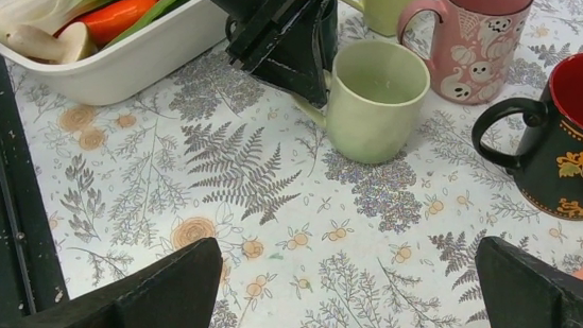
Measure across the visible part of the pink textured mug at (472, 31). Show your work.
True size ≈ 11.3 cm
Opposite edges: (406, 8), (515, 46)
Size in pixels = sqrt((515 - 406)^2 + (46 - 8)^2) = 115 px
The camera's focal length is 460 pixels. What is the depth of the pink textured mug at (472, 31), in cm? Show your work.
Depth = focal length * true size / size in pixels = 460 * 11.3 / 115 = 45.2 cm
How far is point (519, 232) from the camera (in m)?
0.420
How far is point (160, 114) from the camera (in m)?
0.505
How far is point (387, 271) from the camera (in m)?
0.401
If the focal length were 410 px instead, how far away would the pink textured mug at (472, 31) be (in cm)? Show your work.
Depth = focal length * true size / size in pixels = 410 * 11.3 / 115 = 40.3 cm
